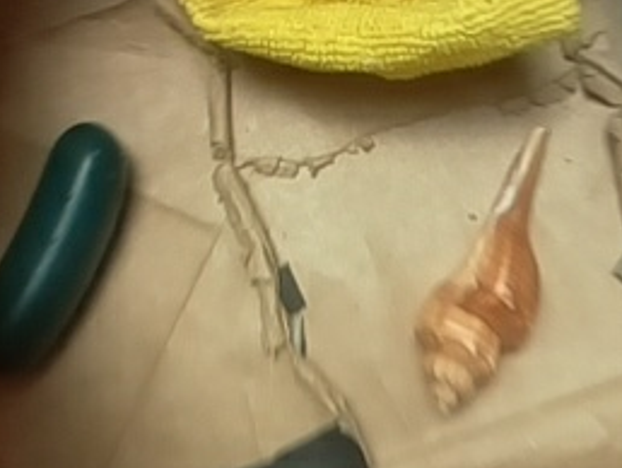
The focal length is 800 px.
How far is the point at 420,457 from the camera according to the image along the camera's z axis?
0.223 metres

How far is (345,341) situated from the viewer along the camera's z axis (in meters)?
0.230

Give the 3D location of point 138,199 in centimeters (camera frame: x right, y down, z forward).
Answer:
(-4.9, -1.0, 23.9)

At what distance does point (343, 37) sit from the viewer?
0.651ft

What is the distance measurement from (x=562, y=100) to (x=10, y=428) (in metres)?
0.185

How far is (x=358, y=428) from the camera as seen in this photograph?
0.740 feet

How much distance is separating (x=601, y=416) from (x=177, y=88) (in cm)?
15.5

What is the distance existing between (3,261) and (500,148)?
143 millimetres

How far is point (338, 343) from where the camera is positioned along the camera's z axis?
0.753ft

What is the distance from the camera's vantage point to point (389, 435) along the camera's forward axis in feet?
0.738

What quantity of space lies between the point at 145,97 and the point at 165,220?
0.119 ft

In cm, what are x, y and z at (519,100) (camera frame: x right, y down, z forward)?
(6.0, -4.0, 23.3)

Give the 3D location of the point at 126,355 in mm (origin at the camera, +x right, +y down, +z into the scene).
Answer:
(-53, 35, 233)

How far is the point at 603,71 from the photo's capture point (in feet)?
0.751

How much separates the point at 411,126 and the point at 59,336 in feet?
0.386

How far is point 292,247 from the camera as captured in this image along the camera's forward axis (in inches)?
9.24

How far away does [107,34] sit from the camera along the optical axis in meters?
0.246

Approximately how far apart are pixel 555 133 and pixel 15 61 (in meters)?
0.159
